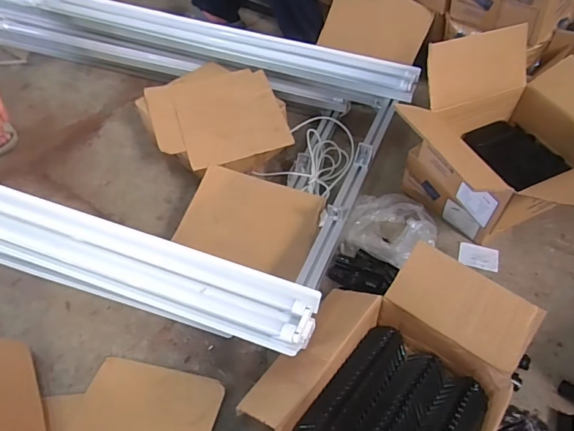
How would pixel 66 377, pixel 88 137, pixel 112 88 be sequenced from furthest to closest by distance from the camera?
pixel 112 88 > pixel 88 137 > pixel 66 377

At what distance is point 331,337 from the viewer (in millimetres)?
770

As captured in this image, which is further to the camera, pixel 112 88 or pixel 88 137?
pixel 112 88

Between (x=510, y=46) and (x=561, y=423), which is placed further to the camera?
(x=510, y=46)

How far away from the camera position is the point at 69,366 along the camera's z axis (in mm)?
891

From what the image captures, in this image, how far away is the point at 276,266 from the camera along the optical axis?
3.192 ft

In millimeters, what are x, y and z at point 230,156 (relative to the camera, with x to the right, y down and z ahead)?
(-133, -144, 1108)

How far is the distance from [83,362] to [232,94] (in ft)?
2.50

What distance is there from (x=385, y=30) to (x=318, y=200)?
2.513 feet

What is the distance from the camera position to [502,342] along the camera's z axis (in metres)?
0.70

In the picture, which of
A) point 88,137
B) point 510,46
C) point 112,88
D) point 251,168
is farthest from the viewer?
point 112,88

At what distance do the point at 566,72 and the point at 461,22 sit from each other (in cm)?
36.5

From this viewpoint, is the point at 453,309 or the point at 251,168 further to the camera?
the point at 251,168

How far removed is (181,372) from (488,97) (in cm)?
95.5

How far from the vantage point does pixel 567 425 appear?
2.394 feet

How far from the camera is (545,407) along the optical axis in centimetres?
75.4

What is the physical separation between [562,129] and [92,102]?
4.580 feet

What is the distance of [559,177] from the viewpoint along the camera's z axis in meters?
0.78

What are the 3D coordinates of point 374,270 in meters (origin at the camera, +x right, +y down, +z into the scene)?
(0.206, 0.127, 0.959)

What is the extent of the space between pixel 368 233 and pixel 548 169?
52.6 centimetres

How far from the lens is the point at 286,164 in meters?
1.27

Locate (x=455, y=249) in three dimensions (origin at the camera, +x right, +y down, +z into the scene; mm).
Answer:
(430, 87, 1027)

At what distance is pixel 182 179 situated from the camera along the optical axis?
1.23 meters
